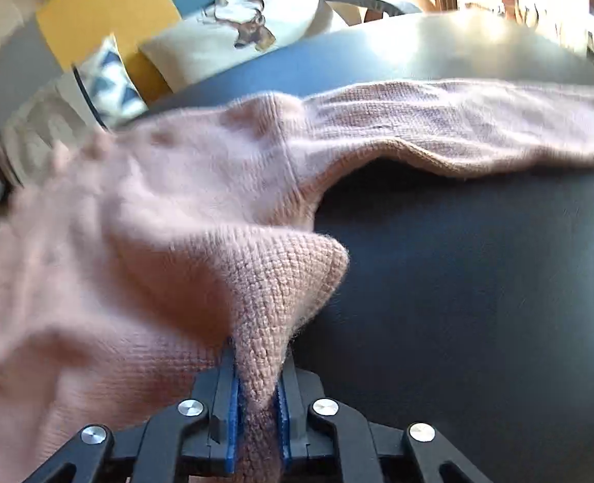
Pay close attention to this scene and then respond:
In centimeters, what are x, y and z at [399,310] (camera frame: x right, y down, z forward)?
(5.2, 3.3, 15.0)

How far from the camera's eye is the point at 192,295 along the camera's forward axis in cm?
13.9

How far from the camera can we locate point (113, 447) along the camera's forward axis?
54 mm

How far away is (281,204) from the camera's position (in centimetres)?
17.6

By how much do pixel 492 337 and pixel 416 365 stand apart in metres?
0.043

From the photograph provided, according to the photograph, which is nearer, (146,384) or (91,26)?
(146,384)

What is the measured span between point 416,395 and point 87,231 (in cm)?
24.3

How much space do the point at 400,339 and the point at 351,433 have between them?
8.4 centimetres

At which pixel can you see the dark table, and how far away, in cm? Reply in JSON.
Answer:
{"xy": [490, 281], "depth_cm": 14.6}

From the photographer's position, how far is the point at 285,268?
11.5 cm

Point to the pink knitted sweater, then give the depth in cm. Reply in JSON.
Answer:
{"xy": [165, 250], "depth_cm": 15.5}

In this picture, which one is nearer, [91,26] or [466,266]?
[466,266]

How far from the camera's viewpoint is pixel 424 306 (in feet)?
0.485

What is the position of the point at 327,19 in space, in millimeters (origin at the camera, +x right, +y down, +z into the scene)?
(97, -561, 659)

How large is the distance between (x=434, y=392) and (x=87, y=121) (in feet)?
2.783

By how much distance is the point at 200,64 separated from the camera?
0.626 m

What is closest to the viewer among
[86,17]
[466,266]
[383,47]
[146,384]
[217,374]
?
[217,374]

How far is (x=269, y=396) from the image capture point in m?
0.085

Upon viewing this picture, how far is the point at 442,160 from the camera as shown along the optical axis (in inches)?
7.27
